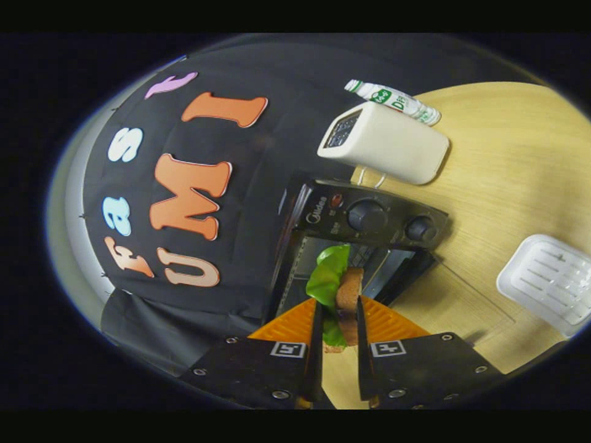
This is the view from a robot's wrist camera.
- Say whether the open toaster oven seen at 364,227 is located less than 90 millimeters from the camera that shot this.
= No.
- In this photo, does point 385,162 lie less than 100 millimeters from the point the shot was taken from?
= No.
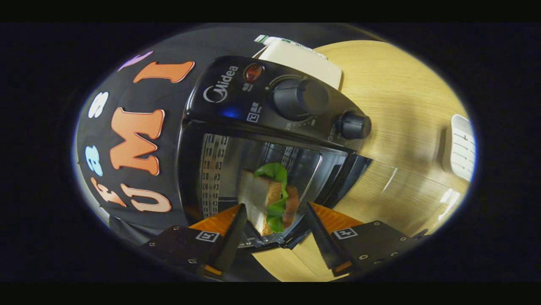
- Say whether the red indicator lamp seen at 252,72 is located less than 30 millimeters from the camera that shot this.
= No.
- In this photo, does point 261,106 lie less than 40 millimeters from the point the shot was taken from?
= No.
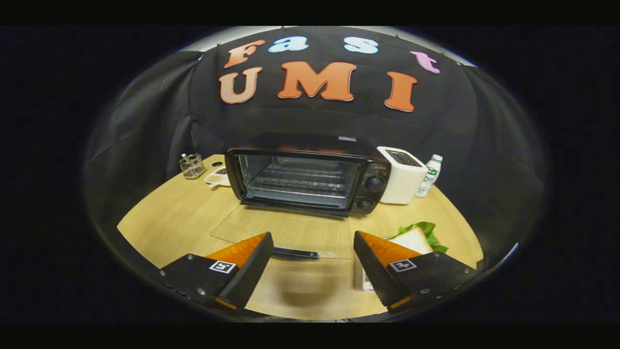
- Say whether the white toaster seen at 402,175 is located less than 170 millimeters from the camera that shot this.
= No.
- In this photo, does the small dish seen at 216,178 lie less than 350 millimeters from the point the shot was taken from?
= No.
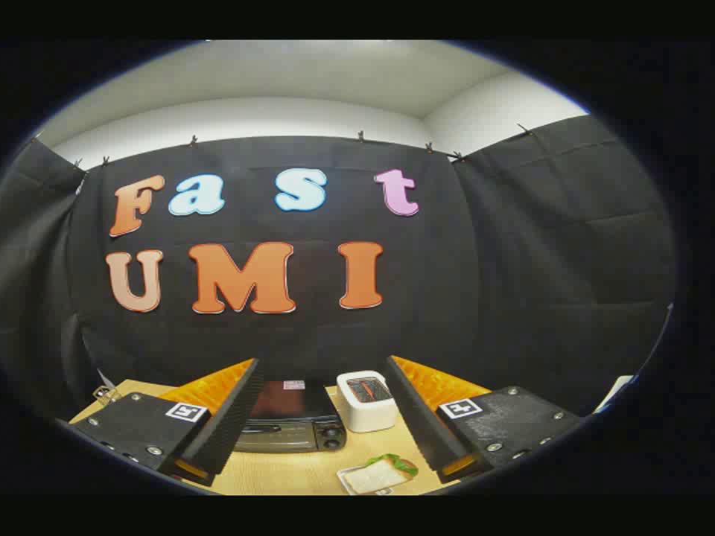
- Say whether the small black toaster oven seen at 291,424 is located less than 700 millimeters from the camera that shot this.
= Yes.
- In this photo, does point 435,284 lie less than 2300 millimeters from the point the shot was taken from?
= Yes.
